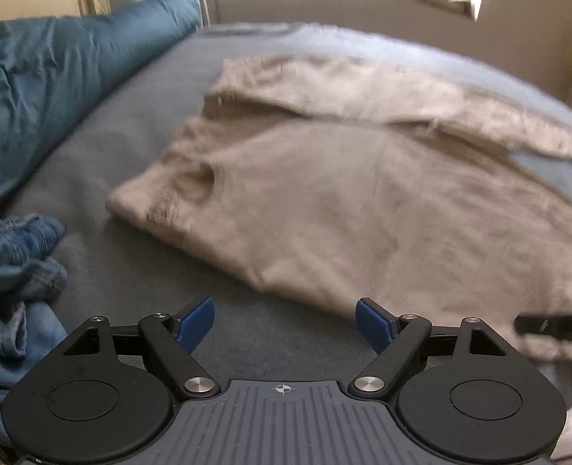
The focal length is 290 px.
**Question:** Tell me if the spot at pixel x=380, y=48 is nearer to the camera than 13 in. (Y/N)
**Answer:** N

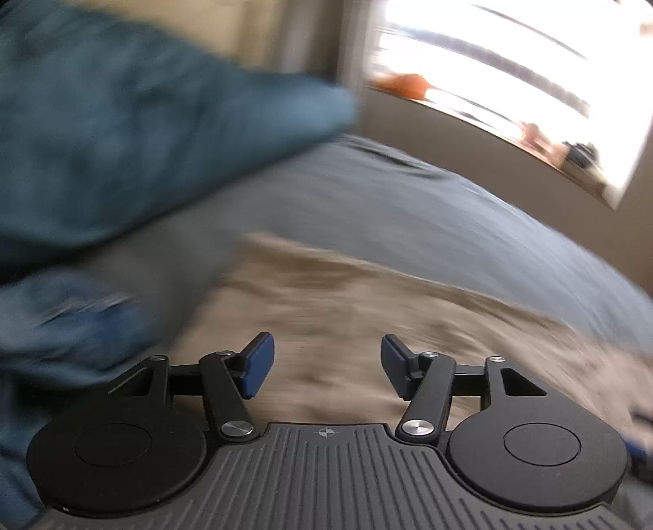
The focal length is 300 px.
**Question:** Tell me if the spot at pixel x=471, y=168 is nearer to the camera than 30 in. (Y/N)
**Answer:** N

